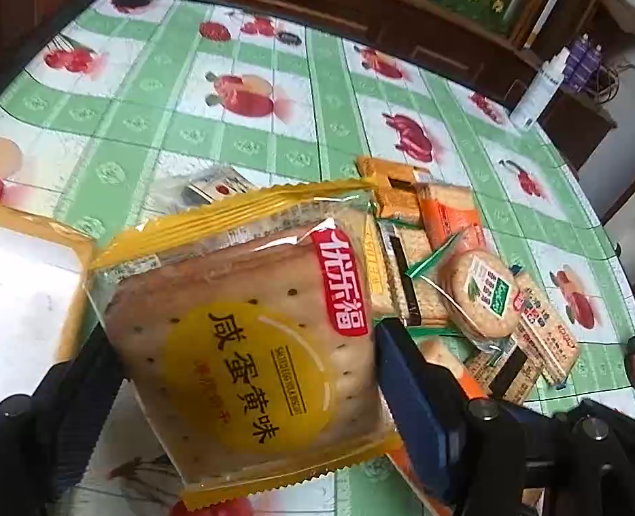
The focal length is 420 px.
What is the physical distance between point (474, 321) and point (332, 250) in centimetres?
22.3

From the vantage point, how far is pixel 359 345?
10.7 cm

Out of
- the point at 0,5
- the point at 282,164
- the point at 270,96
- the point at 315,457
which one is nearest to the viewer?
the point at 315,457

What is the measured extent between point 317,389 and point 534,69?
160.7 cm

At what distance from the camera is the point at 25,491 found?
0.05m

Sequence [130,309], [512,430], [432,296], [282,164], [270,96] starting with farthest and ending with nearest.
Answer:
[270,96] > [282,164] > [432,296] > [130,309] > [512,430]

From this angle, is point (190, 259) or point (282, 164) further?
point (282, 164)

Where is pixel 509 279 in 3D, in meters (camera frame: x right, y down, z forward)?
(0.159, 0.020, 0.320)

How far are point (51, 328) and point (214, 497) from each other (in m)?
0.15

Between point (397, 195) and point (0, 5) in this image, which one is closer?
point (397, 195)

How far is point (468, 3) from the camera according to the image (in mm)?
1175

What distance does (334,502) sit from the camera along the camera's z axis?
0.694 feet

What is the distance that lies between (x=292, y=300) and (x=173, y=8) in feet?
1.84

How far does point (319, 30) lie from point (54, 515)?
0.66 metres

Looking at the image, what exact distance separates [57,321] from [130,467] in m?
0.09

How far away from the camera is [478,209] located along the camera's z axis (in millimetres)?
446

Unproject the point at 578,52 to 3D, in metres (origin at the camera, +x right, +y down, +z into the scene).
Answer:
(1.008, -0.708, 1.190)

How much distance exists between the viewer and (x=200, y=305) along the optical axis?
3.76 inches

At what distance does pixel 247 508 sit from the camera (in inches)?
7.57

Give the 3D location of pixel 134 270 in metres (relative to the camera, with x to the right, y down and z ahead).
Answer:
(-0.043, 0.003, 0.093)

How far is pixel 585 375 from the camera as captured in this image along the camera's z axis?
1.165 feet

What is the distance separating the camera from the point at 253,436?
10.8 cm

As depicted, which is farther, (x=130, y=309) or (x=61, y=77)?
(x=61, y=77)
